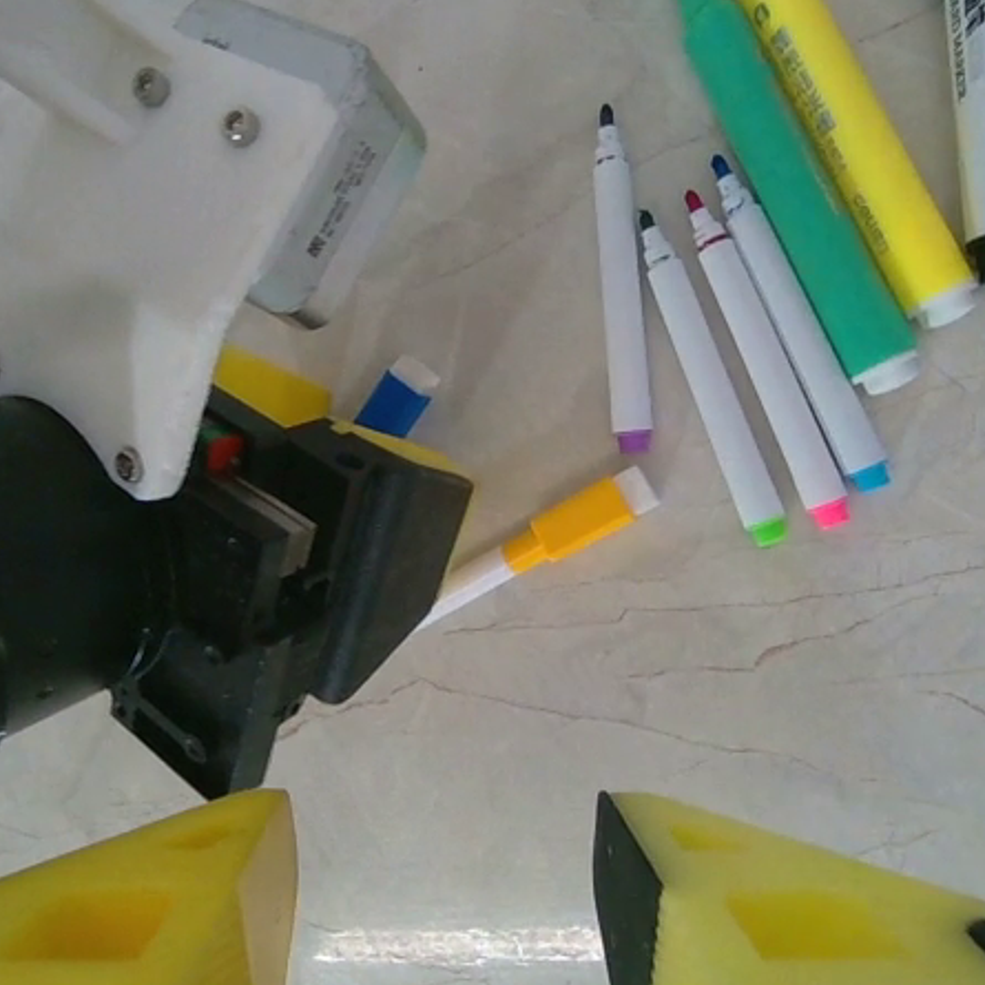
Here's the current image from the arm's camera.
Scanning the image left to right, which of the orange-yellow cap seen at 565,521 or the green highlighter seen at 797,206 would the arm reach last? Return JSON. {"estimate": "the green highlighter"}
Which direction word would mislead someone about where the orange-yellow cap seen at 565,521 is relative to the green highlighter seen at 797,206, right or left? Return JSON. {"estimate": "right"}
